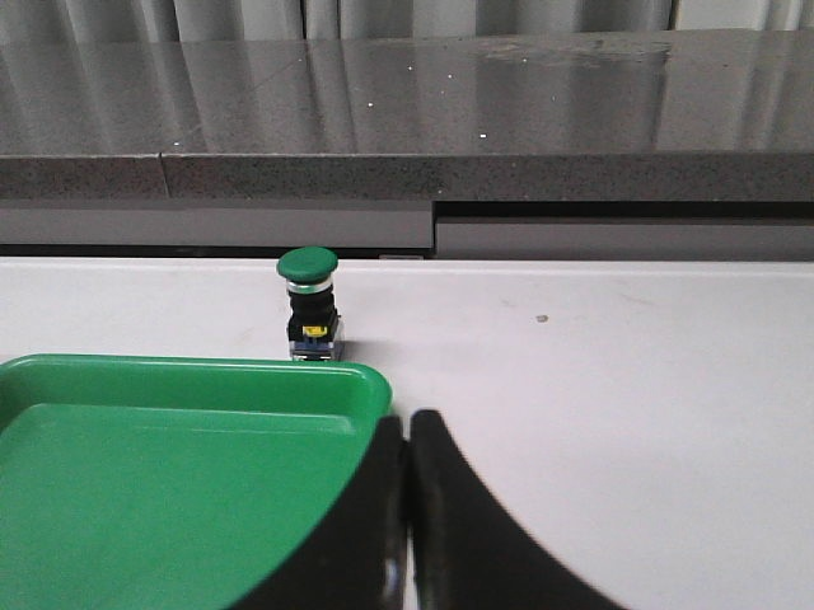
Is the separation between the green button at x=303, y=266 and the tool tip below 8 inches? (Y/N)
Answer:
N
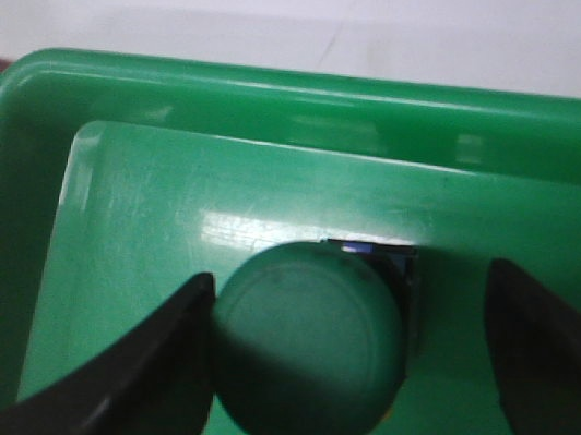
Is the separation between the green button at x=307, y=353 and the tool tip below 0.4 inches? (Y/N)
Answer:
N
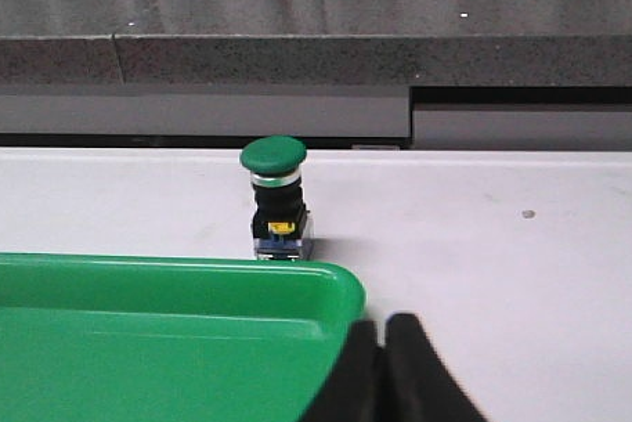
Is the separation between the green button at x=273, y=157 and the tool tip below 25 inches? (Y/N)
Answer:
Y
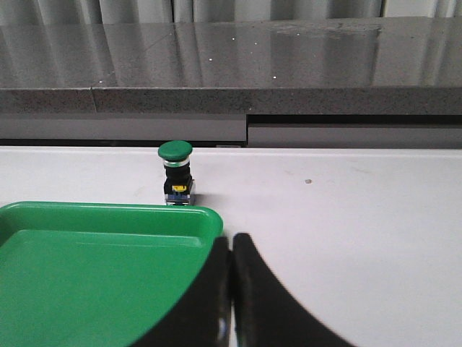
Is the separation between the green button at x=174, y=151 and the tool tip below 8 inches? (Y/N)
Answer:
N
